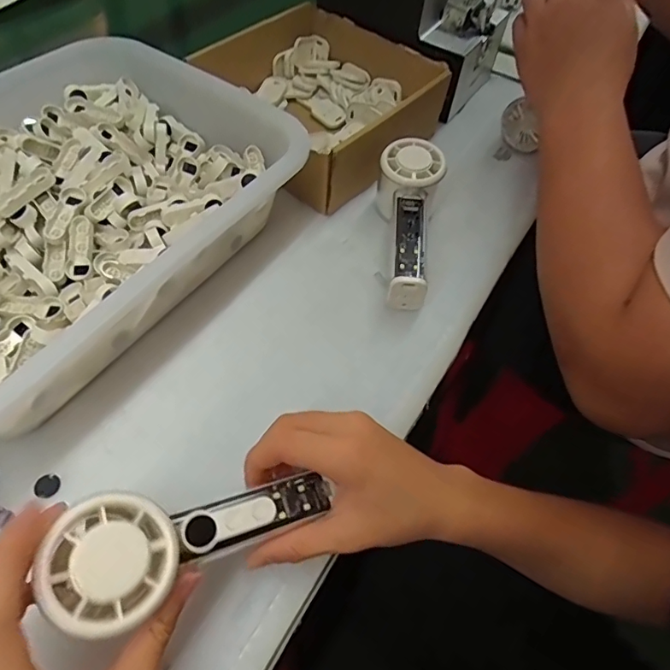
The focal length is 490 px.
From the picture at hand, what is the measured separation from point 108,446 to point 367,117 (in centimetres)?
40.5

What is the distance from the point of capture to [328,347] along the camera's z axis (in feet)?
1.250

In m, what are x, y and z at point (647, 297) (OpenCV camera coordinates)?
(0.179, -0.021, 0.282)

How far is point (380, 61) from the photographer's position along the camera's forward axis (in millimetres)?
533

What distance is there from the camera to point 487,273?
45.6cm

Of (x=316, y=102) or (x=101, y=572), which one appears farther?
(x=316, y=102)

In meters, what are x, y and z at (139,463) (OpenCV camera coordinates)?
(-0.129, 0.085, 0.325)

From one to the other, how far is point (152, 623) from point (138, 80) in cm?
45.3

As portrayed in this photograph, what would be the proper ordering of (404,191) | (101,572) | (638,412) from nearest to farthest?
(101,572) < (638,412) < (404,191)

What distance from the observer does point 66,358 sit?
32.0 cm

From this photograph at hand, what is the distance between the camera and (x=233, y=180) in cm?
40.3

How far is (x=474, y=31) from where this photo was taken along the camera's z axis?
51.8cm

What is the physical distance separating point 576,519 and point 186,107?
0.465 meters

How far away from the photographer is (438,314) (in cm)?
41.3

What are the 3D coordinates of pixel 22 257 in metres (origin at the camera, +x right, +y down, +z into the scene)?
(-0.231, -0.057, 0.364)

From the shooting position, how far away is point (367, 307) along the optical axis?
40.5cm

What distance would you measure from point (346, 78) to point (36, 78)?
30.0cm

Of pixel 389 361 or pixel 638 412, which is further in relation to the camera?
pixel 389 361

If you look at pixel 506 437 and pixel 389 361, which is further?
pixel 506 437

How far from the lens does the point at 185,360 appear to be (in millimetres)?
378

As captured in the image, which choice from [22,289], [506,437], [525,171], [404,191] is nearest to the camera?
[22,289]

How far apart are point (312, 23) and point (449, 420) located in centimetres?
71.4

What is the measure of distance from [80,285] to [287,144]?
0.643 ft
